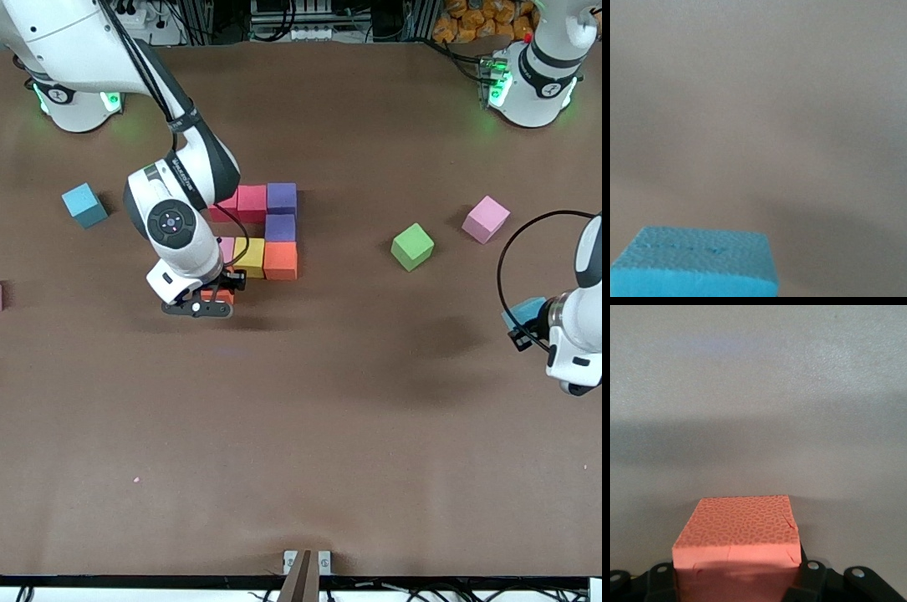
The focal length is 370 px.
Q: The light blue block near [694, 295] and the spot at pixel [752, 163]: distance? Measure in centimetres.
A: 18.8 cm.
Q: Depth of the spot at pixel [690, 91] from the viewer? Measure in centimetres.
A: 28.9 cm.
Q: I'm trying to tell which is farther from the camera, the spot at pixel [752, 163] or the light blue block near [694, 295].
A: The spot at pixel [752, 163].
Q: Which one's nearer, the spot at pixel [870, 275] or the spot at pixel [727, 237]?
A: The spot at pixel [727, 237].
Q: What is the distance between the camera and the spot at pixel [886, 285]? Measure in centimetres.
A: 32.4 cm.
